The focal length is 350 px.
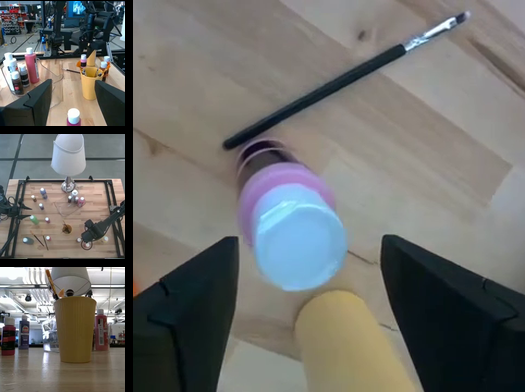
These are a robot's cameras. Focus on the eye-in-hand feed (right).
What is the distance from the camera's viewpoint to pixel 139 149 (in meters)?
0.17

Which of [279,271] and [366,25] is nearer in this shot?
[279,271]

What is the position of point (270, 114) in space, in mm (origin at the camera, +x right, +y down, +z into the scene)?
(-30, -42, 181)

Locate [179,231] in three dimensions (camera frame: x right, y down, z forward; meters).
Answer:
(-0.082, 0.019, 0.185)

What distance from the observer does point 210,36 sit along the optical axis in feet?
0.53

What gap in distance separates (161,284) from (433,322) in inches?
2.35

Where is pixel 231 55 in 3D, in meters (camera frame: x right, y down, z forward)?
(-0.047, -0.069, 0.167)

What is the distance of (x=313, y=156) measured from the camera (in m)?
0.19

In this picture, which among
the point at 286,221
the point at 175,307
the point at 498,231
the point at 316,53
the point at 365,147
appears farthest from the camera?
the point at 498,231

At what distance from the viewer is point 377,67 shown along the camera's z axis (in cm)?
18.8

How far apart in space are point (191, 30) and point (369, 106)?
0.10 m

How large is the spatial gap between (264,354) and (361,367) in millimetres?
77

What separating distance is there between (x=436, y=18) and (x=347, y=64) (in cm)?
5.2

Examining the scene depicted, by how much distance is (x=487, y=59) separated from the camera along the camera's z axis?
0.20 meters

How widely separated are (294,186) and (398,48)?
0.12m

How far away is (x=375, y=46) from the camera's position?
0.18 m

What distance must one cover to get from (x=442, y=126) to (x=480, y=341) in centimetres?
16.0

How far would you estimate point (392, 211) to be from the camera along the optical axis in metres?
0.22

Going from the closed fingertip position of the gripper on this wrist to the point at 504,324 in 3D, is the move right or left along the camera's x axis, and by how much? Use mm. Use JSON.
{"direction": "right", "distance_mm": 33}

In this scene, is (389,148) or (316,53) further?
(389,148)

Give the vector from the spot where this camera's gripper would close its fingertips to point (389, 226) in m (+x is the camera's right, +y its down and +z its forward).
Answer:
(0.039, 0.000, 0.110)

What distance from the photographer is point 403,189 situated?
0.704 ft

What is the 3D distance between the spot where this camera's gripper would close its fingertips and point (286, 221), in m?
0.02

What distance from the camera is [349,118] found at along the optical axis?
0.19m

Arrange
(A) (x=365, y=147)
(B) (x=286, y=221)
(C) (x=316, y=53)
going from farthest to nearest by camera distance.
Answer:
(A) (x=365, y=147) → (C) (x=316, y=53) → (B) (x=286, y=221)

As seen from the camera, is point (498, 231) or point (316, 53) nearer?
point (316, 53)

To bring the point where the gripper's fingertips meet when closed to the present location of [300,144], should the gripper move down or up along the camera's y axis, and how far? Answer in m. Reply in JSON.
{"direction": "up", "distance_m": 0.045}
